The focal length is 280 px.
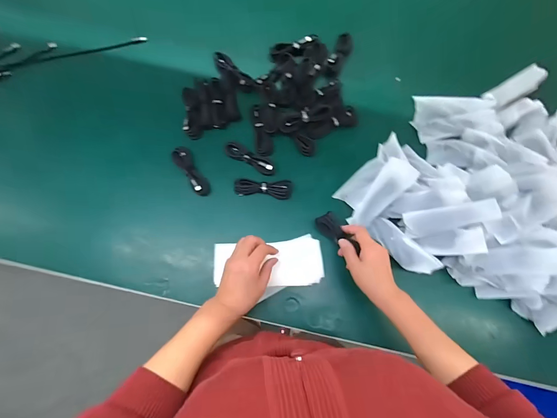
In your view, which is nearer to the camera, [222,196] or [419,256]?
[419,256]

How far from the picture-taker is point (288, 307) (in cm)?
51.7

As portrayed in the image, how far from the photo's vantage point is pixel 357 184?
55.3 cm

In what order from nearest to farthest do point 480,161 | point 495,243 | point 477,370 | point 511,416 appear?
1. point 511,416
2. point 477,370
3. point 495,243
4. point 480,161

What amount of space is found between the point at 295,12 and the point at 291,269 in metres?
0.855

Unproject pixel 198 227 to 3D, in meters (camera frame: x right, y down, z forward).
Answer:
(-0.154, 0.036, 0.548)

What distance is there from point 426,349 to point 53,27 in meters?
0.973

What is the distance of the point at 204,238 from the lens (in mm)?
548

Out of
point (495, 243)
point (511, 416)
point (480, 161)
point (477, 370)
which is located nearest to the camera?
point (511, 416)

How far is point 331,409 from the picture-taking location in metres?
0.196

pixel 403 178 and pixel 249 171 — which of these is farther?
pixel 249 171

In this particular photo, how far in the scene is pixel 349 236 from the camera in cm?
49.5

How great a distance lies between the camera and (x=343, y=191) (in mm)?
559

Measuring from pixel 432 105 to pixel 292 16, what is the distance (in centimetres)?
59.2

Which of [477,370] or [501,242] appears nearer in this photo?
[477,370]

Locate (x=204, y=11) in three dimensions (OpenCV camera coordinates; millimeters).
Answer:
(-227, -606, 875)

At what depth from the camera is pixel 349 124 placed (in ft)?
1.972

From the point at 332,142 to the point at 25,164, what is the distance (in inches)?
23.72

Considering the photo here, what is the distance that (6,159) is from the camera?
539 millimetres

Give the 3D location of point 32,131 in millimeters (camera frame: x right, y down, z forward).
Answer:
(-482, -151, 557)

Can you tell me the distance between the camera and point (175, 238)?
0.541 meters

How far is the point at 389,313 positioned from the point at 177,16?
94.6cm

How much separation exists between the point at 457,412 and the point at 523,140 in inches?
23.48
